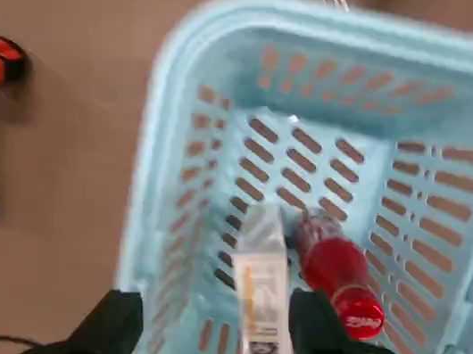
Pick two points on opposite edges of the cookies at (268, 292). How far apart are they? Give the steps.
Actual size ≈ 3.4 cm
Edges: (237, 294), (287, 291)
Size in pixels = √((287 - 237)² + (294 - 291)²) = 50 px
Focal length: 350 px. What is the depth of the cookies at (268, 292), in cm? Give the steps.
Distance = focal length · actual size / size in pixels = 350 · 3.4 / 50 = 23.8 cm
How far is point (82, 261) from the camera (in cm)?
41.1
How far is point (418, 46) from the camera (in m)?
0.181
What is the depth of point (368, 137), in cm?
36.3
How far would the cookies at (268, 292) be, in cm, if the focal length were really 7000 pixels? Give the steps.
Distance = focal length · actual size / size in pixels = 7000 · 3.4 / 50 = 476.0 cm
